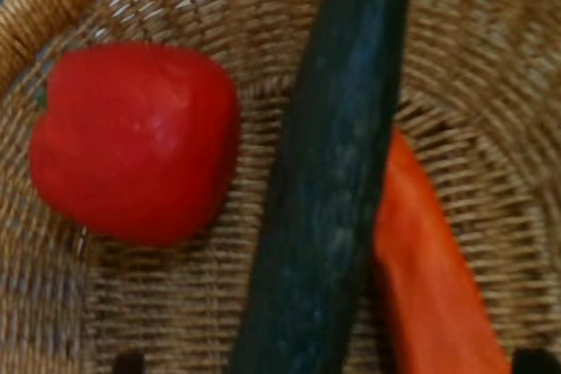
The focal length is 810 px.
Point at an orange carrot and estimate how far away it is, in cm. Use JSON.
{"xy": [455, 366], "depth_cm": 24.4}
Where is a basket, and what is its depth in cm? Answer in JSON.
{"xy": [7, 308], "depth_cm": 31.3}
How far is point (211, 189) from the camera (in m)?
0.282
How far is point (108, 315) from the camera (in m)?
0.321
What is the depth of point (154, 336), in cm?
31.4
